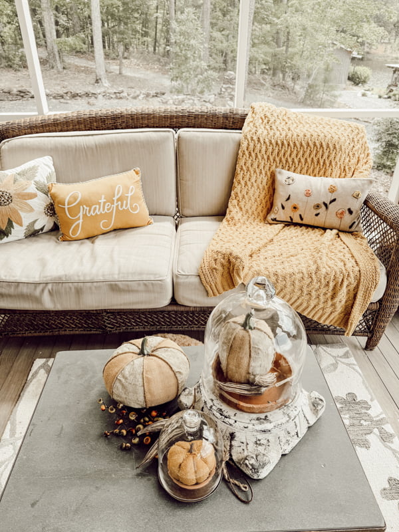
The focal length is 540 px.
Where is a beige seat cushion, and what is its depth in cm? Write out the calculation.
Position in the image: (193, 256)
Endpoints: (175, 258), (384, 288)
Size in pixels = √((384 - 175)² + (288 - 258)²) = 211 px
True size ≈ 81.3 cm
Distance from the camera = focal length × true size / size in pixels = 540 × 81.3 / 211 = 208.1 cm
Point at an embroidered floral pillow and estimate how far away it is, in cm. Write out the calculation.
Position in the image: (318, 201)
Endpoints: (274, 198), (362, 203)
Size in pixels = √((362 - 274)² + (203 - 198)²) = 88 px
True size ≈ 35.6 cm
Distance from the camera = focal length × true size / size in pixels = 540 × 35.6 / 88 = 218.5 cm
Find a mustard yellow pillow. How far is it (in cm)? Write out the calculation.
Position in the image: (99, 205)
Endpoints: (55, 211), (143, 199)
Size in pixels = √((143 - 55)² + (211 - 199)²) = 89 px
True size ≈ 35.6 cm
Distance from the camera = focal length × true size / size in pixels = 540 × 35.6 / 89 = 216.0 cm
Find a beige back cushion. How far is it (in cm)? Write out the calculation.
Position in the image: (205, 170)
Endpoints: (199, 215), (211, 130)
Size in pixels = √((211 - 199)² + (215 - 130)²) = 86 px
True size ≈ 37.7 cm
Distance from the camera = focal length × true size / size in pixels = 540 × 37.7 / 86 = 236.7 cm
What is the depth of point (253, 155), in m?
2.300
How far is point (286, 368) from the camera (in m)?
1.505
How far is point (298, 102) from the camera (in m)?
2.711
